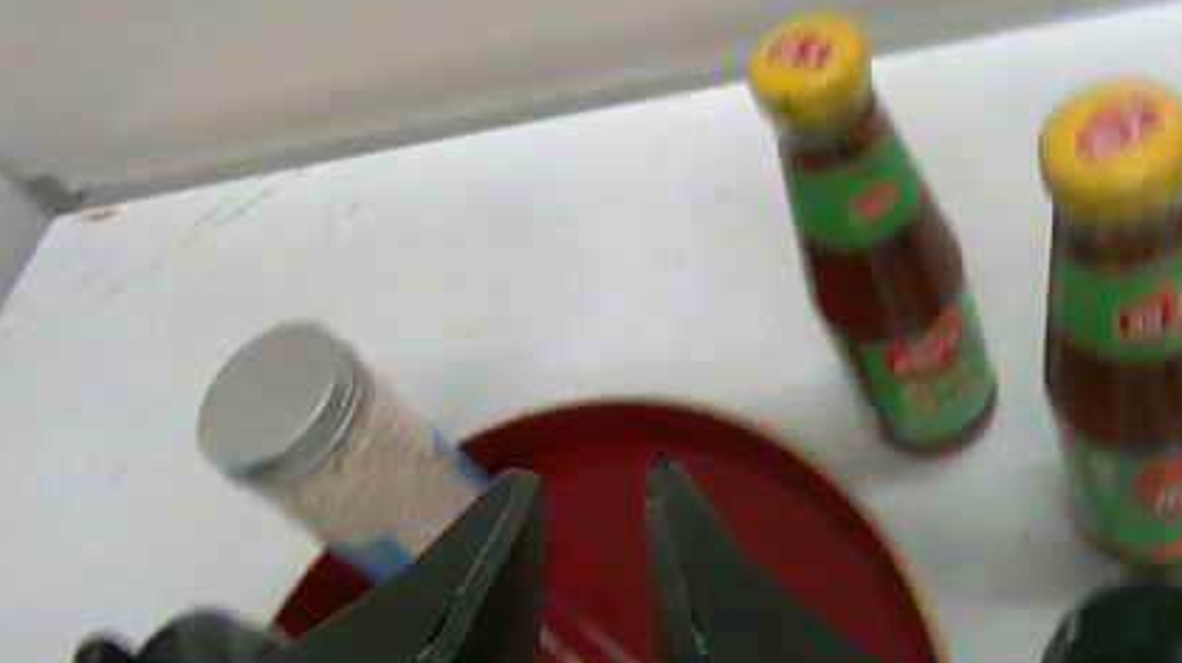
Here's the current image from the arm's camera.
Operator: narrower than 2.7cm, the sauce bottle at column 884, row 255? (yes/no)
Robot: no
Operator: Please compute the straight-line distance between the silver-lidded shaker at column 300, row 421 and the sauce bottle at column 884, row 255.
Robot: approximately 19.1cm
